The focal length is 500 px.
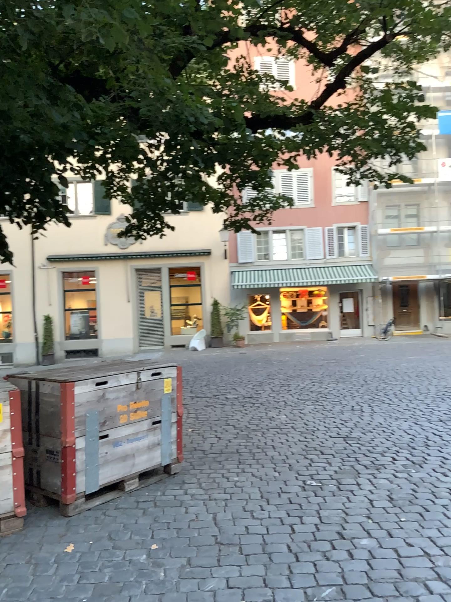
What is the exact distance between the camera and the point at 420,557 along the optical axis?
2.84 meters

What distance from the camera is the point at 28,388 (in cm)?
371

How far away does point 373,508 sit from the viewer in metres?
3.50

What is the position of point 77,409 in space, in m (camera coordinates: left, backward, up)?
(1.07, -3.64, -0.83)

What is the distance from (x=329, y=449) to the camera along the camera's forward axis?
16.0 feet

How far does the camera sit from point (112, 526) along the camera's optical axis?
3.30 m

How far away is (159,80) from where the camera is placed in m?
4.52

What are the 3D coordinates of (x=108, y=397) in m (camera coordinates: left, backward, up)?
(0.89, -3.84, -0.79)

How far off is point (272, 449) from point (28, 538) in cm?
246

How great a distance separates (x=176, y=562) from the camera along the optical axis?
2.86 metres

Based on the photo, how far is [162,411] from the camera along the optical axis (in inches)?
169

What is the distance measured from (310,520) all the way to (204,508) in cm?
75

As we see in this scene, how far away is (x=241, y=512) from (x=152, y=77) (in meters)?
3.67

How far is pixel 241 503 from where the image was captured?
3.64 m

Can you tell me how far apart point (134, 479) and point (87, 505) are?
526 mm

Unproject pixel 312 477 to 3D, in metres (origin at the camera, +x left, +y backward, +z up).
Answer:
(-0.73, -4.14, -1.51)
